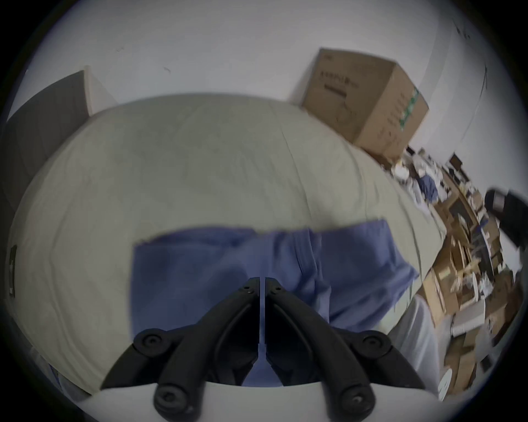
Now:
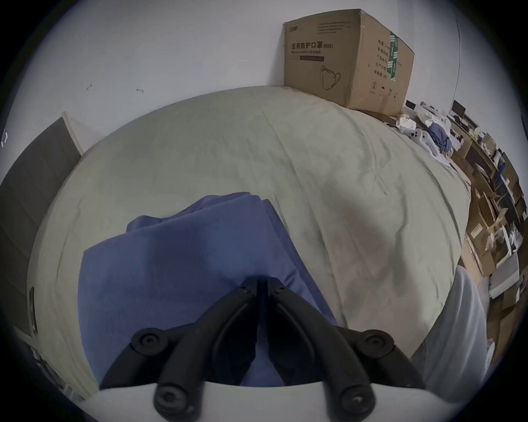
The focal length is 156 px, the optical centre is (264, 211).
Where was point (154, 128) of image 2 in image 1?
[177, 116]
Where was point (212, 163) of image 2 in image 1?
[242, 177]
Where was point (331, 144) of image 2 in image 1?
[335, 182]
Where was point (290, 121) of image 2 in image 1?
[306, 151]
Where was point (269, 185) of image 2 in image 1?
[287, 209]
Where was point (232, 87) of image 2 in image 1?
[253, 93]
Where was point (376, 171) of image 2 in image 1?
[365, 213]
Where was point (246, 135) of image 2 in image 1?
[269, 156]
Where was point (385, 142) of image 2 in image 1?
[378, 187]
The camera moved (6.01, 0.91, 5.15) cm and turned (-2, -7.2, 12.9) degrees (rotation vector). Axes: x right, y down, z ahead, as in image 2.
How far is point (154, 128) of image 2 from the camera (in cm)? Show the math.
In image 1: (177, 116)
Lens distortion: too large to triangulate
Depth by eye ≈ 38.5 cm
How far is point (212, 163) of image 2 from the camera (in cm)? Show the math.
In image 1: (242, 177)
Lens distortion: small
Without the rotation = (242, 177) rotated by (2, 7.2, -12.9) degrees = (254, 175)
Disparity in x = 254 − 212 = 42 px
Pixels from centre = 254 − 264 = -10 px
Depth = (focal length × move right − pixels from centre × move ahead) ÷ disparity = (156 × 6.01 − (-10) × 5.15) ÷ 42 = (937.56 − (-51.5)) ÷ 42 = 989.06 ÷ 42 = 23.5 cm
